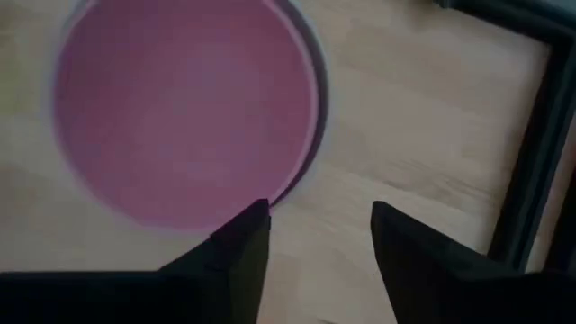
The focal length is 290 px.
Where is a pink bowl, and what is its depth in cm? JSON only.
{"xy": [186, 95], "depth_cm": 20.6}
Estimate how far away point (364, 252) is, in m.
0.266
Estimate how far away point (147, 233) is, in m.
0.257
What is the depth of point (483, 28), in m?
0.273
